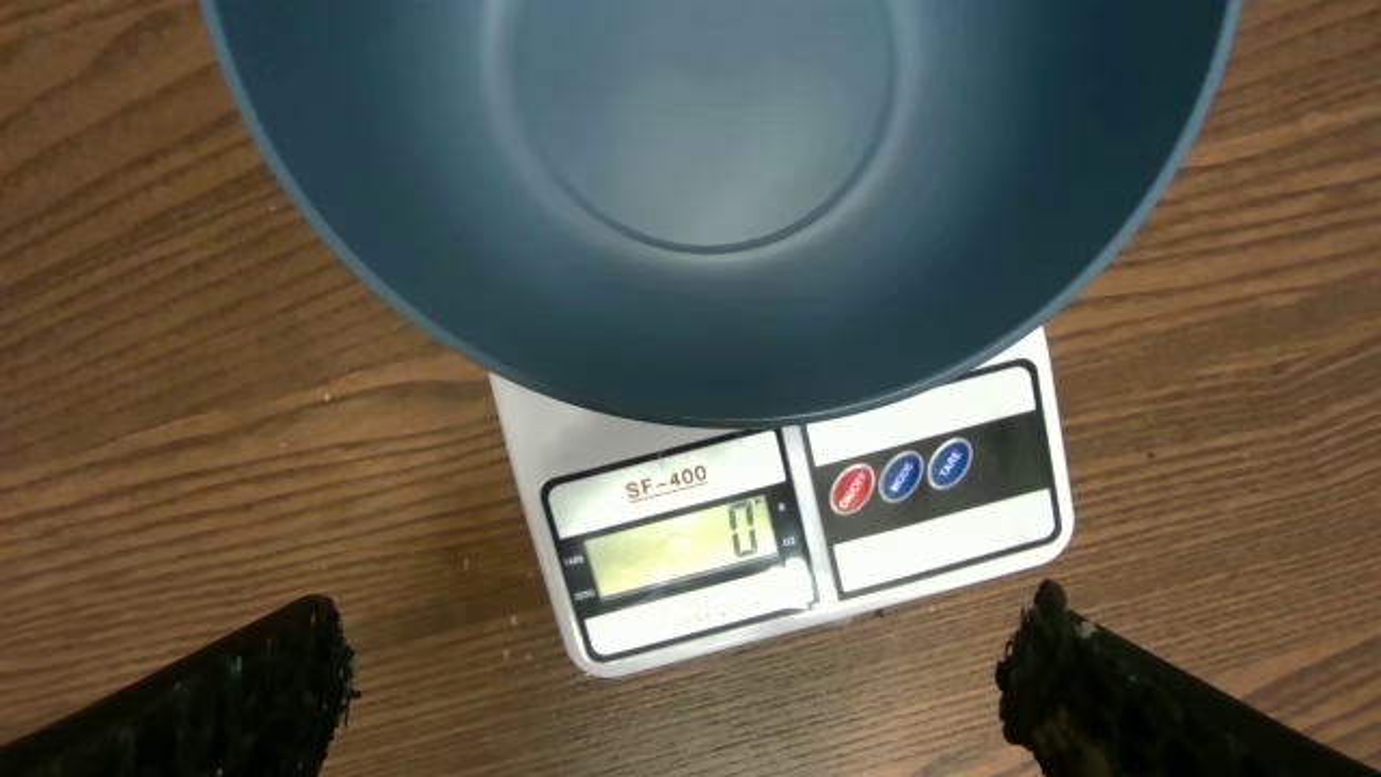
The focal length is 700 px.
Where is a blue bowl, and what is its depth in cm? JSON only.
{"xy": [726, 208], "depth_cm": 18.0}
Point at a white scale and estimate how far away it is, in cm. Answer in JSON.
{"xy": [726, 538], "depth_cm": 19.7}
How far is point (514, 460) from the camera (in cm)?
19.1
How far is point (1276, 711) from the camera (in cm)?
22.4
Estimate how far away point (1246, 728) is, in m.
0.06
